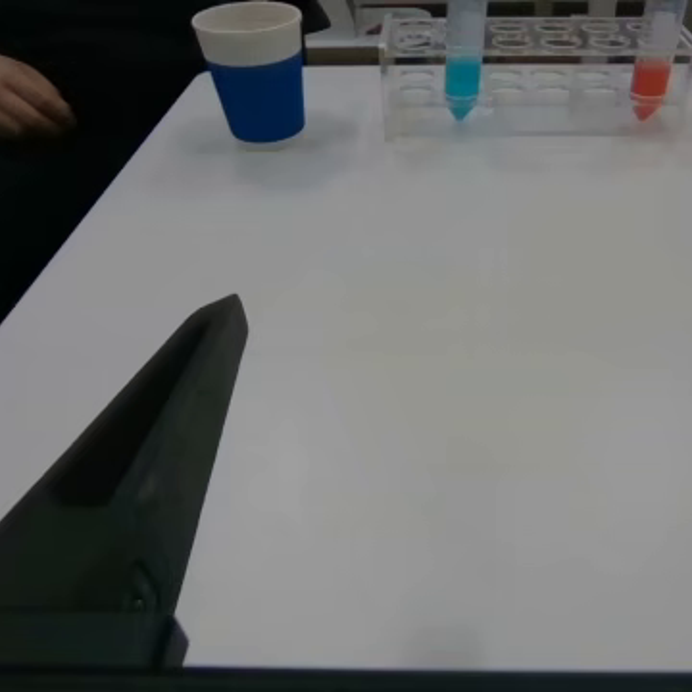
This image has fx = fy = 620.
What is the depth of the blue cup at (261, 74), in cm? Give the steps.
True span ≈ 6.3 cm
Edges: (212, 76), (300, 73)
Span in pixels = √((300 - 212)² + (76 - 73)²) = 88 px
Distance from the camera = focal length · true span / span in pixels = 620 · 6.3 / 88 = 44.4 cm
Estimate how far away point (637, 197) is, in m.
0.439
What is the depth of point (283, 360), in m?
0.324
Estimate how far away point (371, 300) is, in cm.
35.7
